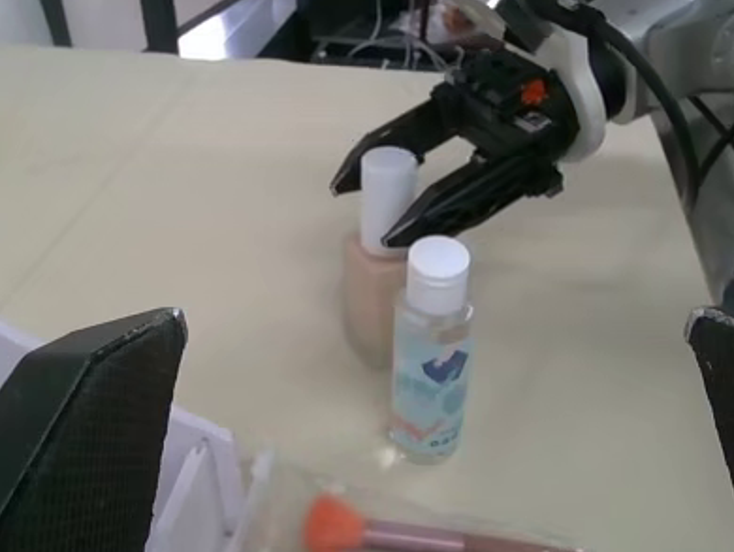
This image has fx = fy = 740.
- So how far away from us is the surface at 424,385 in this picture in inches?
= 11.6
- What's the camera depth reading for the surface at 640,57 in inches?
= 12.8
- Say which is nearer to the lens: the surface at 29,243 or the surface at 661,16.
= surface at 661,16
- If you measured from the camera, would the surface at 503,147 or the surface at 454,534 be closer?
= surface at 454,534
- What depth does the camera see the surface at 490,174 at in inches?
= 13.1
